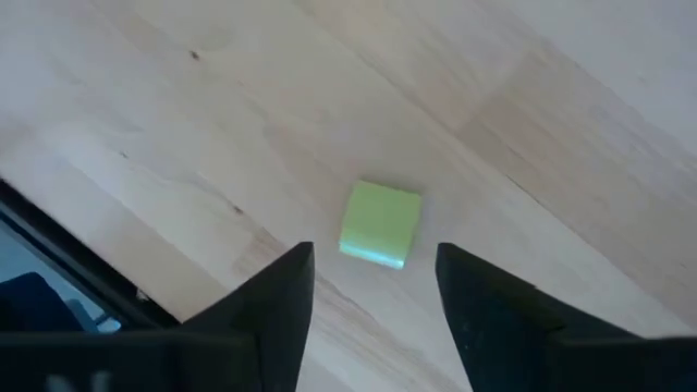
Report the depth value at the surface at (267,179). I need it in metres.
about 0.170 metres
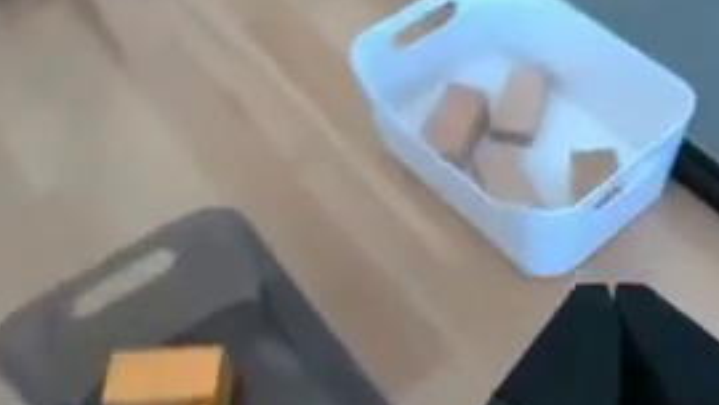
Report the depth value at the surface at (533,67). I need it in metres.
about 0.642 metres
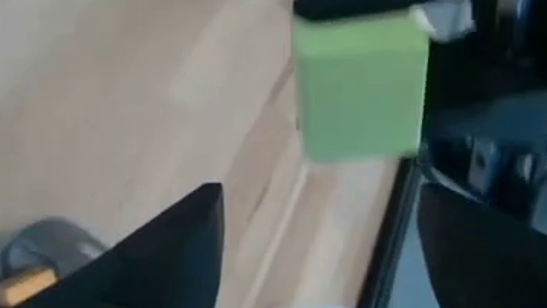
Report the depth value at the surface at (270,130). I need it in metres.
about 0.515 metres
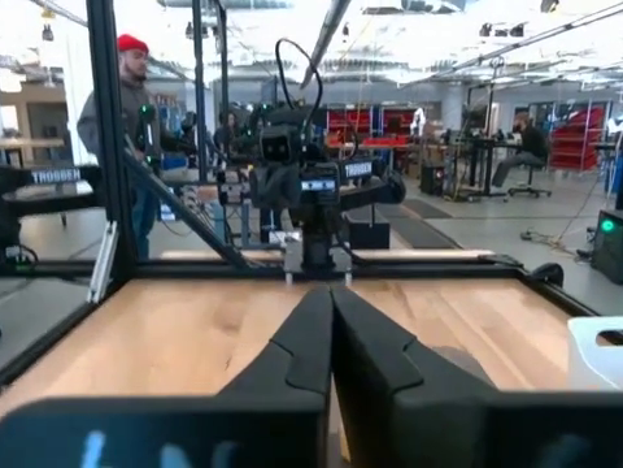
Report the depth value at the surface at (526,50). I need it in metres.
about 5.353 metres
